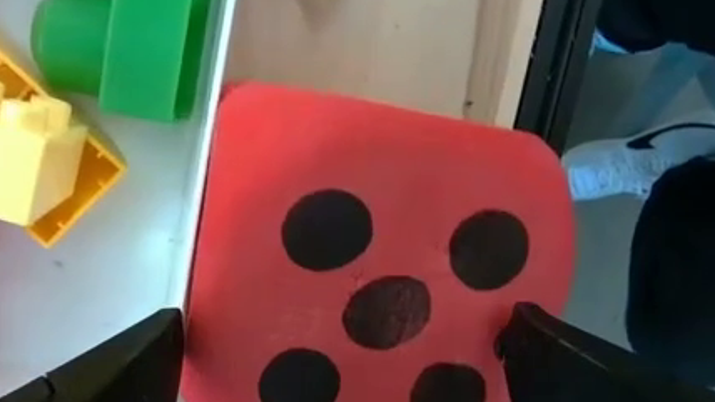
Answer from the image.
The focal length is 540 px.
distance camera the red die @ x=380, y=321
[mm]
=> about 107 millimetres
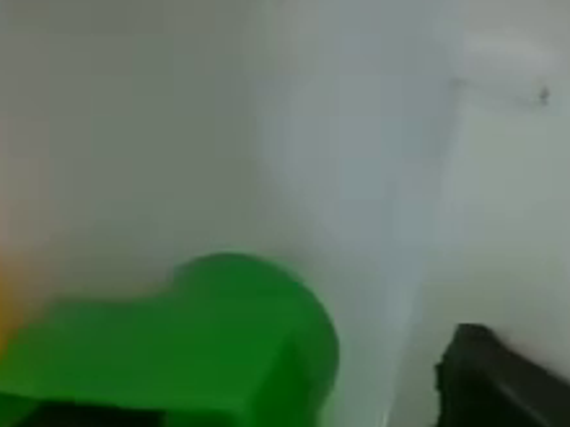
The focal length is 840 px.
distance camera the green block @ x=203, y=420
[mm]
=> about 86 millimetres
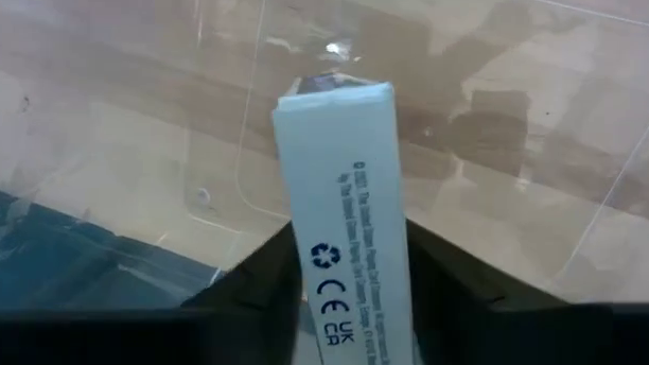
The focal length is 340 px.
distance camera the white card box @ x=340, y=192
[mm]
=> about 72 millimetres
